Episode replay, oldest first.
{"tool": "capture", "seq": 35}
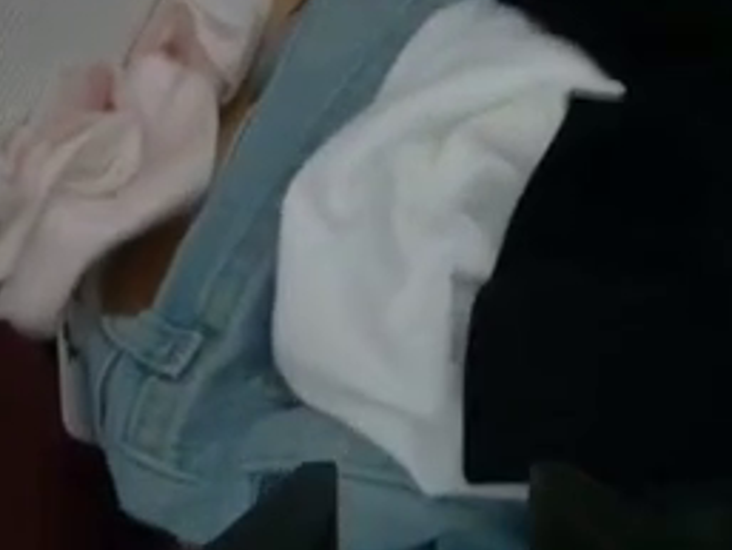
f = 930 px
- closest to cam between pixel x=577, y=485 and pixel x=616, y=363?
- Pixel x=577, y=485.
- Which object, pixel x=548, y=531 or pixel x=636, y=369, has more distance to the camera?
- Pixel x=636, y=369.
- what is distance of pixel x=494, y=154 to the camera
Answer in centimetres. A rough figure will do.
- 24 cm.
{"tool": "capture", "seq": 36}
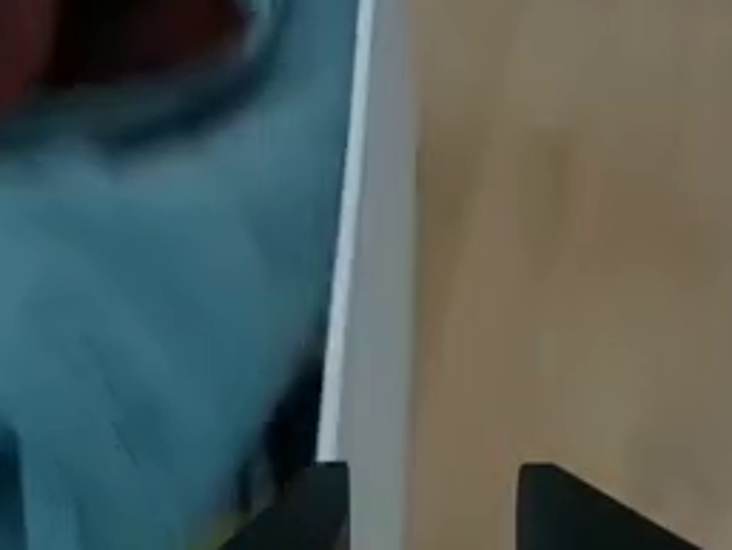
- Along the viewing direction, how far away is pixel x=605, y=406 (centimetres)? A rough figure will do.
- 38 cm.
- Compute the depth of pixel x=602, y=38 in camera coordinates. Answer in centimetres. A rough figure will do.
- 48 cm.
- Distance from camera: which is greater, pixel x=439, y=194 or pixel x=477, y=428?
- Pixel x=439, y=194.
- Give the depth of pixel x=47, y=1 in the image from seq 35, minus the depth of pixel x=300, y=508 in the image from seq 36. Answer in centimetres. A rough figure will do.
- 18 cm.
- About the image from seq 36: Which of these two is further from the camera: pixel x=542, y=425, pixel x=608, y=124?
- Pixel x=608, y=124.
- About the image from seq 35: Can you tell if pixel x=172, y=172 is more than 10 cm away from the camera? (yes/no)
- Yes.
